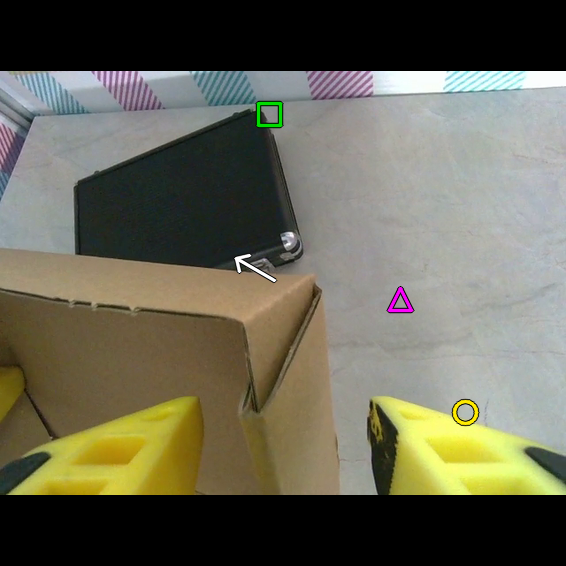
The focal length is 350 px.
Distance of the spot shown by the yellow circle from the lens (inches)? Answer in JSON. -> {"answer_in": 13.6}
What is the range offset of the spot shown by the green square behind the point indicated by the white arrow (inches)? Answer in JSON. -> {"answer_in": 4.9}
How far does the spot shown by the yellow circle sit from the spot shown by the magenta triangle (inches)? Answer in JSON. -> {"answer_in": 5.1}
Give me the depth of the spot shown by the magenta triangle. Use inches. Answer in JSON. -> {"answer_in": 15.5}
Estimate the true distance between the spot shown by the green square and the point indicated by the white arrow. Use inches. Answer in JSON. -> {"answer_in": 10.2}
